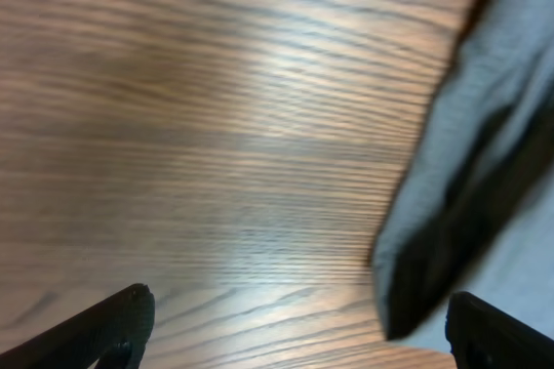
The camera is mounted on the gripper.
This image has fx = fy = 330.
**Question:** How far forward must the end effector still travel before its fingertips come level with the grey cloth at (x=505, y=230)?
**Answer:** around 10.6 cm

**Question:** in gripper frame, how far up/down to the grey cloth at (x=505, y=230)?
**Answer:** down 4.6 cm

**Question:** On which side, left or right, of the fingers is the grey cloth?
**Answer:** right

